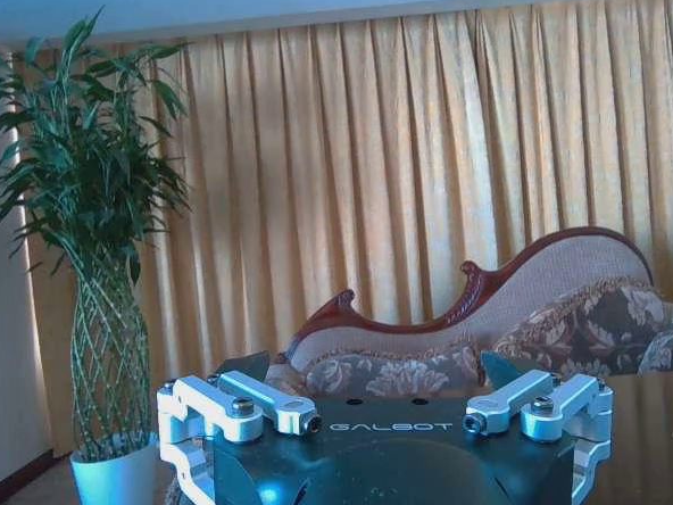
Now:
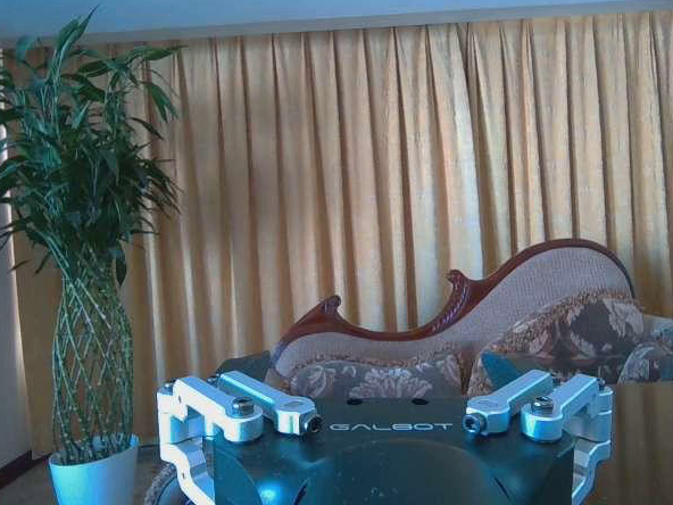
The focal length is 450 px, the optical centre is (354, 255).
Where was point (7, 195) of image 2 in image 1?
[21, 197]
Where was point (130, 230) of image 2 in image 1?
[142, 229]
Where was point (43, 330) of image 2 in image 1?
[60, 330]
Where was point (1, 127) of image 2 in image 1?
[13, 130]
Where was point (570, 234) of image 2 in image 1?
[585, 223]
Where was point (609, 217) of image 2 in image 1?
[626, 204]
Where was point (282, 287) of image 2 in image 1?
[295, 282]
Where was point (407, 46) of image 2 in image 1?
[415, 35]
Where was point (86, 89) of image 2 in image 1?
[96, 89]
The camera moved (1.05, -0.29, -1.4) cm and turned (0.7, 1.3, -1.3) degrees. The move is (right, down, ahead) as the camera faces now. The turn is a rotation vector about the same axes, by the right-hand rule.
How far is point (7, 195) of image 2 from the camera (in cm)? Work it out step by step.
In image 1: (21, 197)
Lens distortion: small
Without the rotation = (21, 197) rotated by (-0.7, -1.3, 1.3) degrees = (7, 194)
Shift in y = 194 - 195 = -1 px, too small to triangulate
Depth by eye ~ 178.2 cm
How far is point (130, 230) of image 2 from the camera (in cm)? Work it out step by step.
In image 1: (142, 229)
Lens distortion: small
Without the rotation = (142, 229) rotated by (-0.7, -1.3, 1.3) degrees = (130, 229)
Shift in y = 229 - 230 = -1 px, too small to triangulate
Depth by eye ~ 180.8 cm
